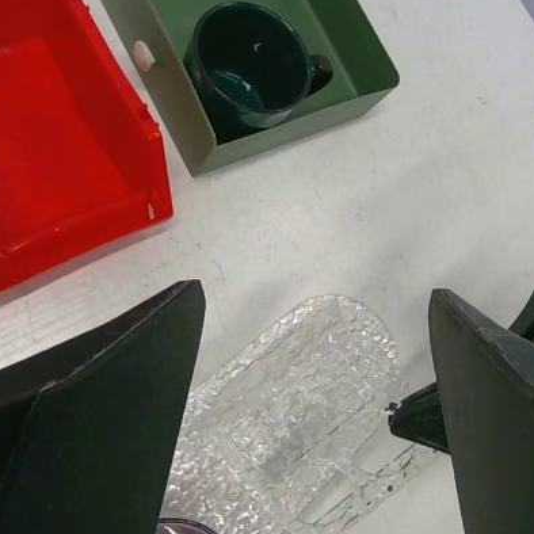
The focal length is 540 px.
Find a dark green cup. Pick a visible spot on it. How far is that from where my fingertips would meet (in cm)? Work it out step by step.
Where the fingertips would meet: pixel (314, 297), depth ≈ 14.9 cm
Dark green cup: pixel (251, 68), depth ≈ 42.9 cm
Forward = object depth - fingertip depth = 42.9 - 14.9 = 28.0 cm
Right of the fingertips ≈ -6.0 cm
Down from the fingertips ≈ -15.2 cm
Straight-line distance = √(forward² + right² + down²) = √(28.0² + (-6.0)² + (-15.2)²) = 32.4 cm
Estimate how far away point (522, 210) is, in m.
0.586
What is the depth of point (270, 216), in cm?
43.7
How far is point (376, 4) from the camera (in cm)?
57.3
